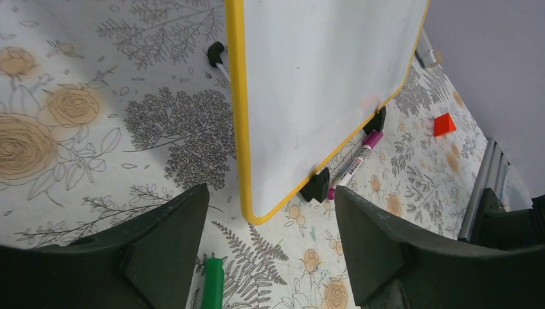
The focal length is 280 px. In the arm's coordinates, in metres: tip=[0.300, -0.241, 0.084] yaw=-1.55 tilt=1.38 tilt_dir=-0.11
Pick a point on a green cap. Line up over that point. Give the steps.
Green cap: at (212, 284)
Spot straight below the gripper: (244, 205)
Error right in the image ≈ -0.001 m
Error up in the image ≈ -0.044 m
Image right, in the arm's axes = (cos(yaw), sin(yaw)) = (cos(-1.55), sin(-1.55)) = (0.021, -1.000)
Image up, in the arm's axes = (-sin(yaw), cos(yaw)) = (1.000, 0.021)
Move = error right × image right + error up × image up = -0.001 × (0.021, -1.000) + (-0.044) × (1.000, 0.021) = (-0.044, 0.000) m
Target = tip + move = (0.300, -0.241) + (-0.044, 0.000) = (0.256, -0.241) m
Distance to move = √((-0.044)² + 0.000²) = 0.044 m
Lined up before moving (within 0.02 m)? 0.044 ≥ 0.02, so no
